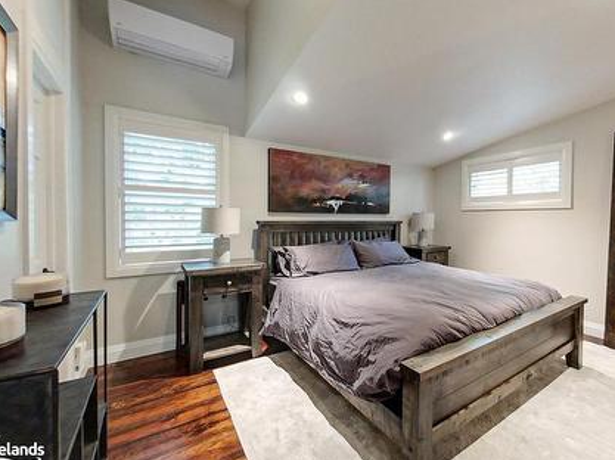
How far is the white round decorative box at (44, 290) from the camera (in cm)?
107.9
